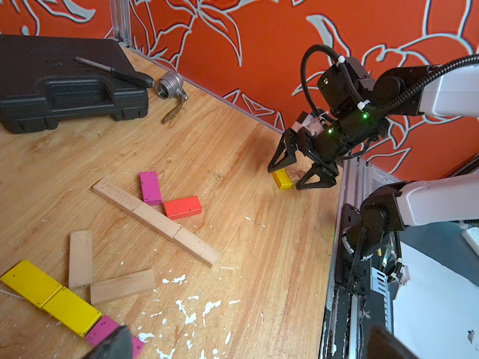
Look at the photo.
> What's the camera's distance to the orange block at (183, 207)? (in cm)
41.0
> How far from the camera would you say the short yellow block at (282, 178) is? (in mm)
533
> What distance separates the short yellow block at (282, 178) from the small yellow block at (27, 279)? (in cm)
44.5
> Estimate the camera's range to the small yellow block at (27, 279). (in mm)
285
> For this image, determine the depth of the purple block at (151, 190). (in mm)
407
